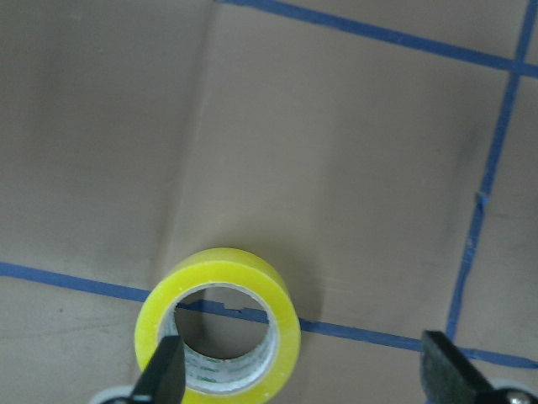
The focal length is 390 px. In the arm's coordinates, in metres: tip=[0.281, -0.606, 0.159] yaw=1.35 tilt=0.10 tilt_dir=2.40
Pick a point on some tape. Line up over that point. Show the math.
Tape: at (250, 378)
Where the gripper would land: (281, 288)
Error right in the image ≈ -0.021 m
Error up in the image ≈ -0.066 m
Image right, in the arm's axes = (cos(yaw), sin(yaw)) = (cos(1.35), sin(1.35)) = (0.219, 0.976)
Image up, in the arm's axes = (-sin(yaw), cos(yaw)) = (-0.976, 0.219)
Move = error right × image right + error up × image up = -0.021 × (0.219, 0.976) + (-0.066) × (-0.976, 0.219) = (0.060, -0.035) m
Goal = tip + move = (0.281, -0.606) + (0.060, -0.035) = (0.341, -0.641) m
Distance to move = √(0.060² + (-0.035)²) = 0.069 m
Lined up before moving (within 0.02 m)? 0.069 ≥ 0.02, so no
